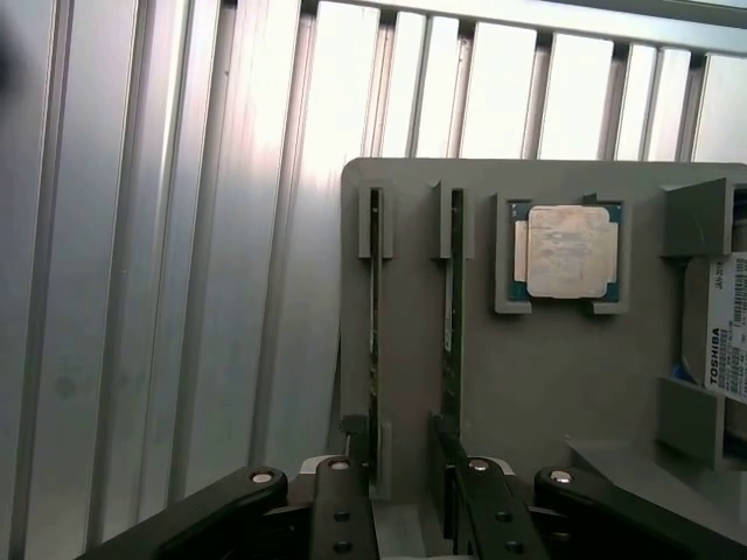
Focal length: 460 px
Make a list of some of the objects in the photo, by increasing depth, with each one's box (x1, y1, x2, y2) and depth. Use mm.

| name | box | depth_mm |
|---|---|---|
| green RAM module | [441, 190, 466, 427] | 211 |
| gray plastic tray | [341, 159, 747, 501] | 230 |

